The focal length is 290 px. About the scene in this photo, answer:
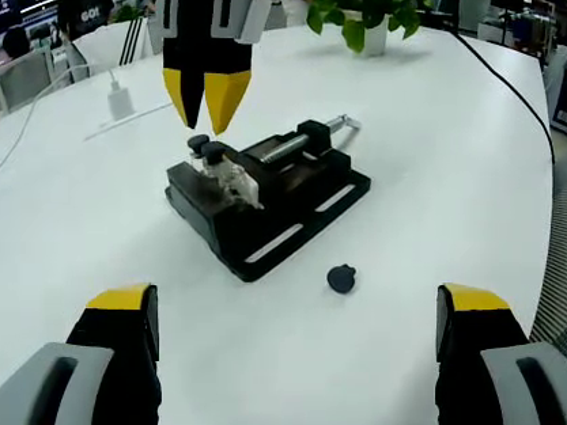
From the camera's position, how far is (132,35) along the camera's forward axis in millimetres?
867

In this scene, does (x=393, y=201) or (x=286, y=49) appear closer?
(x=393, y=201)

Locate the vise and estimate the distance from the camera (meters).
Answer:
(282, 207), 0.226 meters

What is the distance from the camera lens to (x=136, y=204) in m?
0.260

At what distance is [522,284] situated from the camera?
0.162 m

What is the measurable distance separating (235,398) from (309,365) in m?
0.046

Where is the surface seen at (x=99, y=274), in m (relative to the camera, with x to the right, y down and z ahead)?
(-0.147, 0.056, 0.196)

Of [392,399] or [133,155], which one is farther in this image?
[133,155]

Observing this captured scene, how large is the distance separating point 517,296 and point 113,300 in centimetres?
24.7

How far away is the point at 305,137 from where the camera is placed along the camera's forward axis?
0.262 m

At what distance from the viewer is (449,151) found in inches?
12.03

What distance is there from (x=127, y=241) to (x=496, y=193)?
0.361m

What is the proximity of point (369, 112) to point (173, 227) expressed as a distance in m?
0.318

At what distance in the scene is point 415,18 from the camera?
1.877ft

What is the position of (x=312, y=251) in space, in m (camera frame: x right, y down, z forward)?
(0.021, 0.030, 0.212)

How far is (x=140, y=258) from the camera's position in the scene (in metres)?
0.210

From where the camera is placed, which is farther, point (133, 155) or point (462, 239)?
point (133, 155)

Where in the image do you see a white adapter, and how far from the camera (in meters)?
(120,101), 0.404 meters

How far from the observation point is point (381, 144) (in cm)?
32.2
